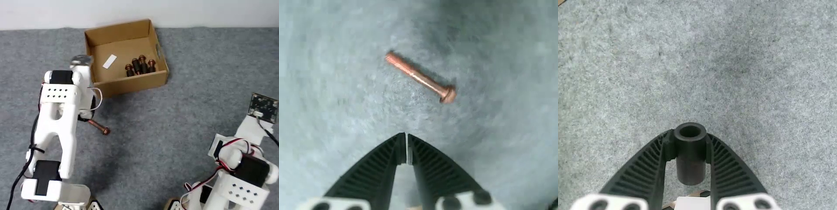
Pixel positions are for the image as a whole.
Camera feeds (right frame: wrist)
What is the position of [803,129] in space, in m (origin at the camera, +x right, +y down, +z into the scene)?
(0.129, 0.031, 0.250)

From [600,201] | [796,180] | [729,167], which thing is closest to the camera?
[600,201]

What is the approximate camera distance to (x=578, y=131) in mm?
250

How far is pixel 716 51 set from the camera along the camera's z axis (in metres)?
0.252

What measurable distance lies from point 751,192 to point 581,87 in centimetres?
24.9

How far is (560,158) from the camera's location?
0.249 metres

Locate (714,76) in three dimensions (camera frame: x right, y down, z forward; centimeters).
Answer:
(1.7, -3.7, 25.1)

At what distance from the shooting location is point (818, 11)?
0.832 feet

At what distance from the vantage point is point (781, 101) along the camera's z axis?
25.1 centimetres

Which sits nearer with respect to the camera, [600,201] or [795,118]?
[600,201]

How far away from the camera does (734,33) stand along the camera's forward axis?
0.828 ft

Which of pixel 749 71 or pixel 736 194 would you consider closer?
pixel 736 194

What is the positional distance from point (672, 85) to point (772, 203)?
198mm

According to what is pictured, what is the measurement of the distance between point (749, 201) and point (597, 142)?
230 mm

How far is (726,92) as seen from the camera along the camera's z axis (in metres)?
0.251

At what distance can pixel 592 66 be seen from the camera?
251mm

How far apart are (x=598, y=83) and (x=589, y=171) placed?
112 millimetres

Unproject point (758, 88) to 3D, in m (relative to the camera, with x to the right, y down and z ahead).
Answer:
(0.073, -0.021, 0.251)

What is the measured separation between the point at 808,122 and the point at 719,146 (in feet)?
0.602

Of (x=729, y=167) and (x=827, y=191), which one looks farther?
(x=827, y=191)

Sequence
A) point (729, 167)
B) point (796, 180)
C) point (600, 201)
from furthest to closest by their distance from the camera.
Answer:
point (796, 180), point (729, 167), point (600, 201)

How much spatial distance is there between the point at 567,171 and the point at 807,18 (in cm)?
36.3

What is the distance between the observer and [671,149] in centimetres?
12.2
